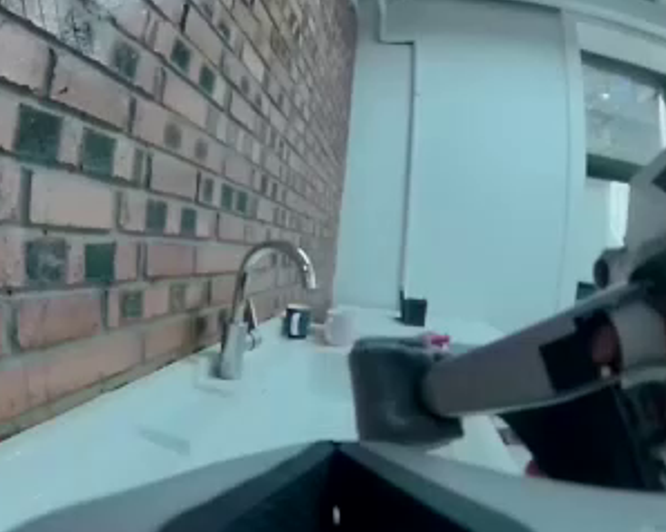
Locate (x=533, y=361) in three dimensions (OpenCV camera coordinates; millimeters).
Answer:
(80, 37, 121)

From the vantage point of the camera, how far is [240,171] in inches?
26.24

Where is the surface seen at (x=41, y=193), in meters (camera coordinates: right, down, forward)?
(-0.278, -0.072, 0.258)

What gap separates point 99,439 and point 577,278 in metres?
2.192

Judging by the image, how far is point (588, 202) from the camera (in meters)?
1.903

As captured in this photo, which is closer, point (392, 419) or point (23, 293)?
point (392, 419)

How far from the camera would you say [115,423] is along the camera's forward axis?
339 mm

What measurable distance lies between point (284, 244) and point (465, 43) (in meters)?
1.920

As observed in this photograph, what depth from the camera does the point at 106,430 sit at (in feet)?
1.055

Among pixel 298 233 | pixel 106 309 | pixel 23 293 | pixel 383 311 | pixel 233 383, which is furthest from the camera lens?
pixel 383 311

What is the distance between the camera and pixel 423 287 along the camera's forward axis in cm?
180.6

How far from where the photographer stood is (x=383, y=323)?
4.528 feet

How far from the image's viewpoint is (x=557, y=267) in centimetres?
172.4

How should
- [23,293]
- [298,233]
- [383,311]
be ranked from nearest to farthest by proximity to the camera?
[23,293]
[298,233]
[383,311]

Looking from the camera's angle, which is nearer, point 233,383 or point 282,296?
point 233,383

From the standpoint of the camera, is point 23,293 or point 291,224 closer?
point 23,293

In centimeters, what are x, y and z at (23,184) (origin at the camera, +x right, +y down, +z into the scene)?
(-28.0, -7.7, 23.7)

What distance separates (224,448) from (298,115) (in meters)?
0.911

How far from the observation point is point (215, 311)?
630mm

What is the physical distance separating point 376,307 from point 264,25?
4.779 feet

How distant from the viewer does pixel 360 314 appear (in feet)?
5.044

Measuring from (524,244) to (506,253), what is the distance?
0.118m

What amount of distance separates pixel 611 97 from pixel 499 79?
2.991 ft
